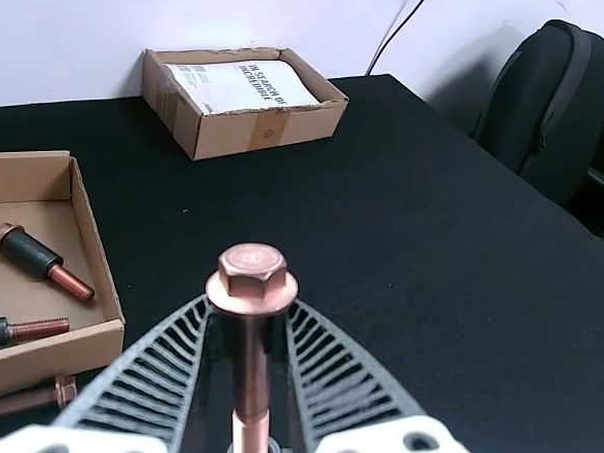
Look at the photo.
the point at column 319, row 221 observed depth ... 44.3 centimetres
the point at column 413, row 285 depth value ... 42.5 centimetres
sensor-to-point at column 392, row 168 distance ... 56.1 centimetres
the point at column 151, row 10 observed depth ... 44.9 centimetres
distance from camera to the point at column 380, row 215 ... 48.5 centimetres
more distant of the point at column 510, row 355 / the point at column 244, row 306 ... the point at column 510, row 355
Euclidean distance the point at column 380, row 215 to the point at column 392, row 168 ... 9.9 centimetres
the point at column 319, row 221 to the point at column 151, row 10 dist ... 26.0 centimetres
